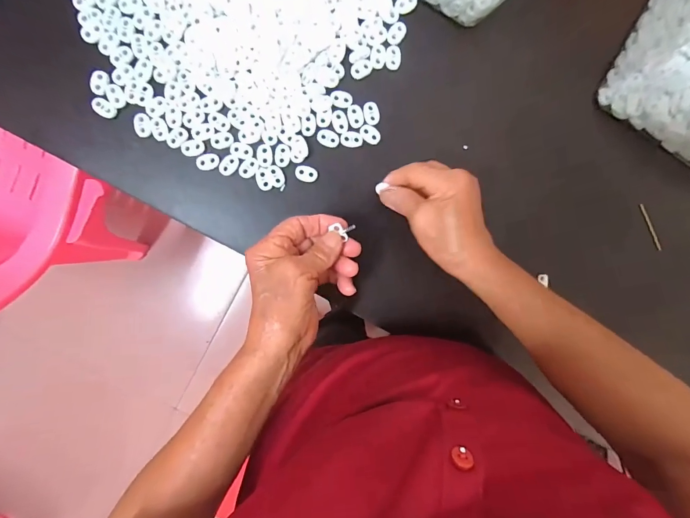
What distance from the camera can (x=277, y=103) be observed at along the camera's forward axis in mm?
348

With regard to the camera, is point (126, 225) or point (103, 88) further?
point (126, 225)

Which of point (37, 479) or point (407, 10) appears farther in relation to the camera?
point (37, 479)

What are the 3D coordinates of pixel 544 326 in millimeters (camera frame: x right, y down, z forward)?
(154, 52, 268)

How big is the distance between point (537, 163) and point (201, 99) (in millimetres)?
386

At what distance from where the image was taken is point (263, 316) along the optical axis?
0.838 feet

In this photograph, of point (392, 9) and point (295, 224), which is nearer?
point (295, 224)

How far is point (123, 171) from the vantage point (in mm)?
352

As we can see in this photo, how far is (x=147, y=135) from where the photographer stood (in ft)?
1.15

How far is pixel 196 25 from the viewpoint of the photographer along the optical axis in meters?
0.34

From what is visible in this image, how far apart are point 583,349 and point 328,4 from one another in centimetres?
37.9

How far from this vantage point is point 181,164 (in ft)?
1.16

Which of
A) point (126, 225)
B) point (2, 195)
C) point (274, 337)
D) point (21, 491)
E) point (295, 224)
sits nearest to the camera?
point (274, 337)

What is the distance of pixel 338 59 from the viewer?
1.150ft

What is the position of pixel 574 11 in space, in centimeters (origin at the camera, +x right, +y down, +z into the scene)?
(23.8, -25.7, 36.2)

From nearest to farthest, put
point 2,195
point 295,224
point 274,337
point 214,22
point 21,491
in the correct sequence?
point 274,337
point 295,224
point 214,22
point 2,195
point 21,491

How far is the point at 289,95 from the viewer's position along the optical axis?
348 mm

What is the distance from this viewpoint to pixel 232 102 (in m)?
0.35

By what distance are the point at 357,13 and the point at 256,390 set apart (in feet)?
1.19

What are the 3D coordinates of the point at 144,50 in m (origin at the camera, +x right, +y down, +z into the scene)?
(-0.197, -0.204, 0.341)

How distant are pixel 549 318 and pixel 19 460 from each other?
193.2cm

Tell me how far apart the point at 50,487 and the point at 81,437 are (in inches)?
7.50

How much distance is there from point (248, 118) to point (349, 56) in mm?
120
